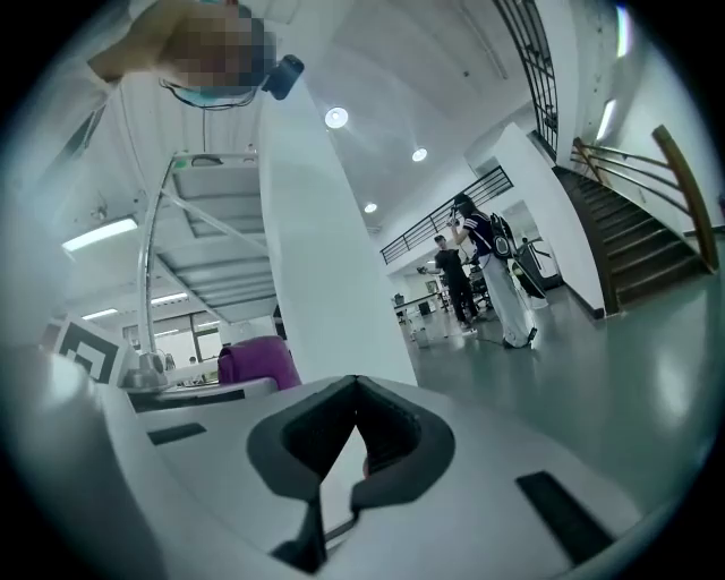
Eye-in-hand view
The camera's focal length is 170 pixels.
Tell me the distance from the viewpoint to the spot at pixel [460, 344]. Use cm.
197.7 cm, roughly.

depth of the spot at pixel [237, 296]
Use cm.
111.6 cm from the camera.

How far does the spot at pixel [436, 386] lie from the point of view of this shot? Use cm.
I'd say 124.5 cm.

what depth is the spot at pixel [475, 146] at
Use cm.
The camera is 380.7 cm from the spot at pixel [475, 146].

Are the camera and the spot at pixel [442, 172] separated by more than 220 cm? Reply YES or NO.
YES

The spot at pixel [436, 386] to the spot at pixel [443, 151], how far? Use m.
Roughly 6.384 m.

